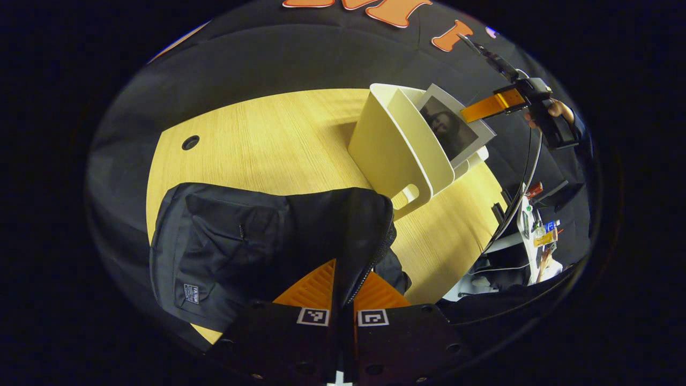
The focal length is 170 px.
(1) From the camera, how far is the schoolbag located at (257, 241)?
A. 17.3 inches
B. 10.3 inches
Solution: B. 10.3 inches
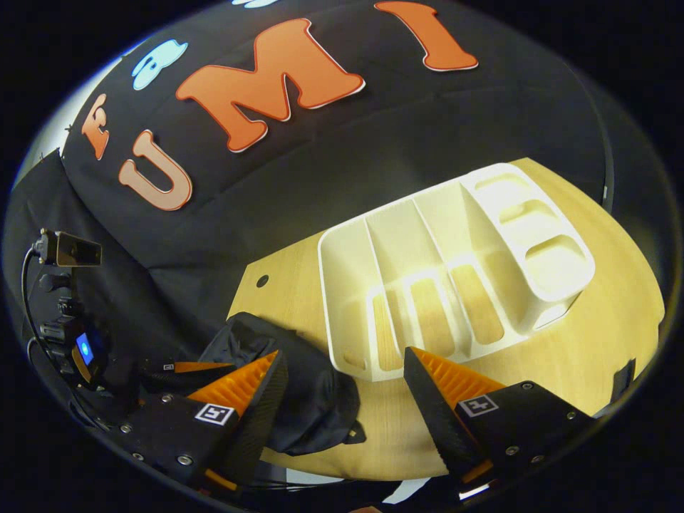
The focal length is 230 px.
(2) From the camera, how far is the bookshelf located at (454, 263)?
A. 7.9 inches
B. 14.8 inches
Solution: B. 14.8 inches
